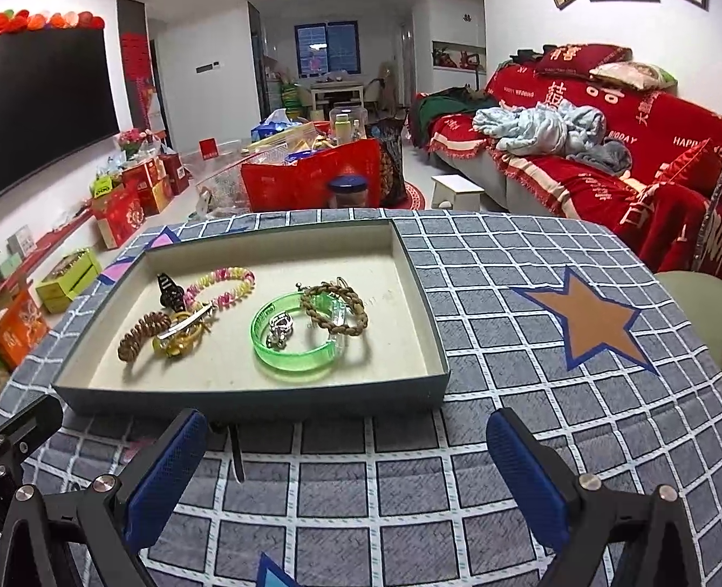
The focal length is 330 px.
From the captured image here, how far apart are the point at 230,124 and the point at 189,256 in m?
4.73

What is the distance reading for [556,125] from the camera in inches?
45.11

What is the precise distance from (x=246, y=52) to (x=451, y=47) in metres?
2.81

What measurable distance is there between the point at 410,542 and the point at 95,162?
3123 mm

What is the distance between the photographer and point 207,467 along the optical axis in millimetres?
164

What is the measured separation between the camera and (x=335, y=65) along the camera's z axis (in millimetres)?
4973

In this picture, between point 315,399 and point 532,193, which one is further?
point 532,193

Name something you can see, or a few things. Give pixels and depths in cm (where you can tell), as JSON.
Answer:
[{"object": "shallow tray", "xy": [246, 397], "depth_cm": 17.1}, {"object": "coiled hair ties", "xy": [138, 335]}, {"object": "checked cloth", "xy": [482, 493], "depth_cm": 14.9}]

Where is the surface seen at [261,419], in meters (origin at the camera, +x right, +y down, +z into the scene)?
(-0.060, 0.077, 0.187)

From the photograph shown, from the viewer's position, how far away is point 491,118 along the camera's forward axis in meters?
1.47

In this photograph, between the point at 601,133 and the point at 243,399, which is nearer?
the point at 243,399

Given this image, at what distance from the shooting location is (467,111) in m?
2.35

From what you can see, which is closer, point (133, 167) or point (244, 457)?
point (244, 457)

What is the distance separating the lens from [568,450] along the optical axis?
0.16 m

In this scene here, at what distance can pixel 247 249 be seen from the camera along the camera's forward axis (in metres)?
0.34

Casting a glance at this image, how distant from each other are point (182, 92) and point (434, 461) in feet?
17.11

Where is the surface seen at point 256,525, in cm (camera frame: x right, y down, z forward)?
(-5.4, 12.2, 13.7)

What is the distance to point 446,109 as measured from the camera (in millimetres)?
2377
